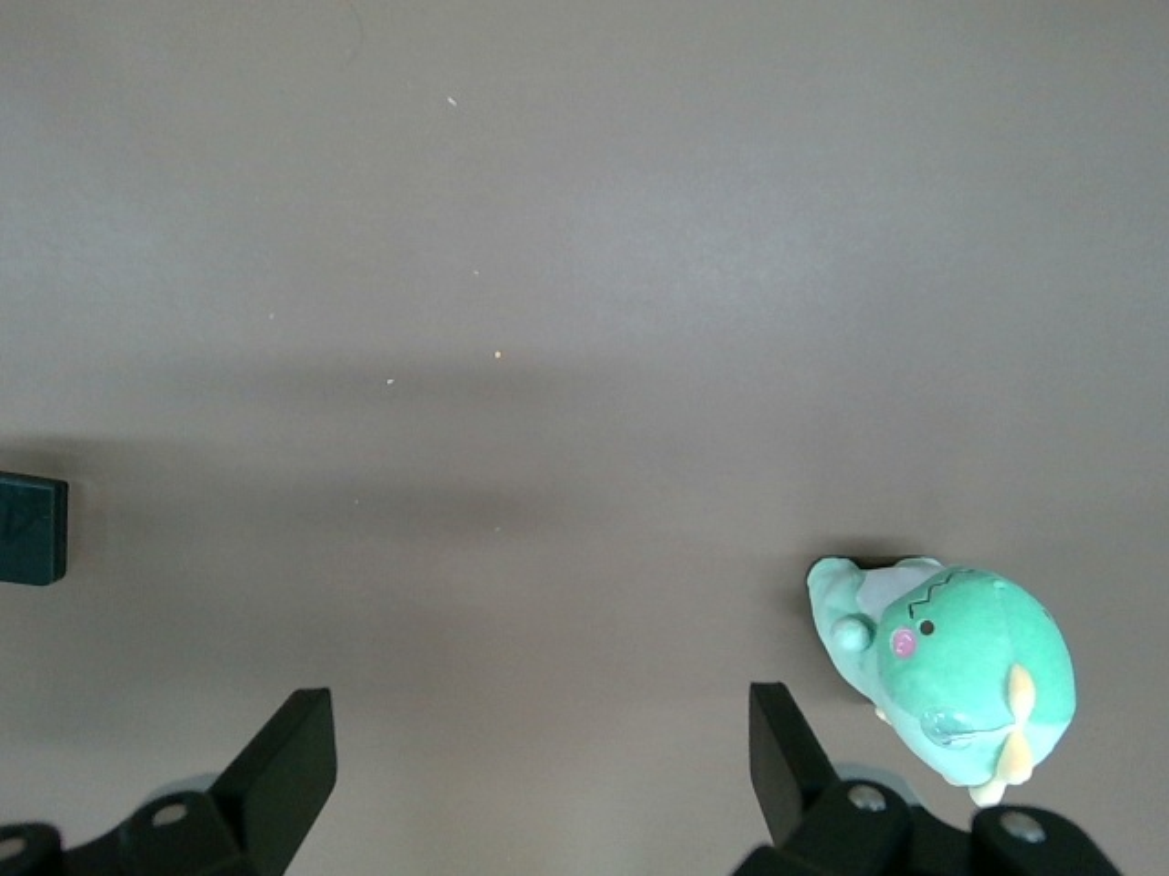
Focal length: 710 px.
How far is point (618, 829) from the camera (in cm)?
59.7
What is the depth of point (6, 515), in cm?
53.5
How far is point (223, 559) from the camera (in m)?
0.556
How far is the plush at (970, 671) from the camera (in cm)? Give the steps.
Actual size ≈ 15.0 cm
Edges: (869, 570), (1050, 751)
Size in the image = sqrt((1050 - 869)^2 + (751 - 570)^2) = 256 px
Depth = focal length * actual size / size in the image = 710 * 15.0 / 256 = 41.6 cm
